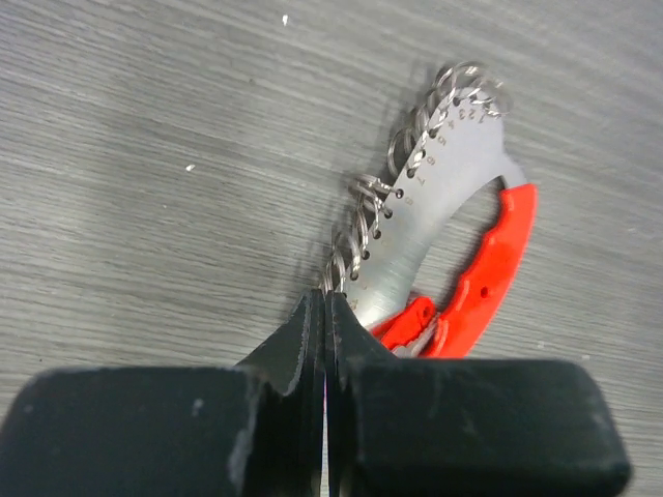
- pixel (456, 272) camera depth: 203 mm
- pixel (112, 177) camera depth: 157 mm
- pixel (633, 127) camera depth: 221 mm
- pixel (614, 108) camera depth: 216 mm
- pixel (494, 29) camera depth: 191 mm
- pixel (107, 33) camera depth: 150 mm
